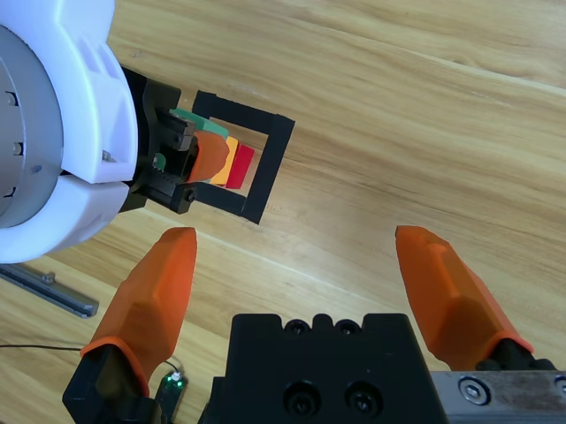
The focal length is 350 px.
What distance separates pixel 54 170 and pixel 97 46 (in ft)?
0.14

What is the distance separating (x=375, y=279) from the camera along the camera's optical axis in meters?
0.31

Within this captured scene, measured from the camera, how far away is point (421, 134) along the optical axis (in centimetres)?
29.8

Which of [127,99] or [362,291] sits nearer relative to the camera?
[127,99]

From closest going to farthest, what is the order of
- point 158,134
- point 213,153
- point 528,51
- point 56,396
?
point 158,134
point 213,153
point 528,51
point 56,396

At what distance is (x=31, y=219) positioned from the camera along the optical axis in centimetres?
11.0

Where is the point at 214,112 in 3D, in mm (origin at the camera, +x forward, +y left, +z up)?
(336, 66, 104)

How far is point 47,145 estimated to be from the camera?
0.328 feet

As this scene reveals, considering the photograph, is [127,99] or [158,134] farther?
[158,134]

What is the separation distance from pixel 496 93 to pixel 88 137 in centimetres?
30.9

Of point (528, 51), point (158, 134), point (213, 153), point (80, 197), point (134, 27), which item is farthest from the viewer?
point (134, 27)

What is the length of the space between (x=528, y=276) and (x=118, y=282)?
0.39m

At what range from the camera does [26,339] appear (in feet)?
1.29

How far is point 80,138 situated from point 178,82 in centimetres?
26.8

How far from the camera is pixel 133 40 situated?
1.147ft

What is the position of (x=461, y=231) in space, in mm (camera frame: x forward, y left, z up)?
(296, -153, -11)

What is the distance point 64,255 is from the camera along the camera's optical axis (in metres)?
0.38

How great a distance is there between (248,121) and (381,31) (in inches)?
5.60

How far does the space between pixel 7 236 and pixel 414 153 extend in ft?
0.93

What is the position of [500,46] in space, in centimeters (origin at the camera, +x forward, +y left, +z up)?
(28.3, -17.9, 14.3)

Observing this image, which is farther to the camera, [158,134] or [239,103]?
[239,103]

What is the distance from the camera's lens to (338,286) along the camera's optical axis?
31.9 cm

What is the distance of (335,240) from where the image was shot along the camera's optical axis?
0.32 m
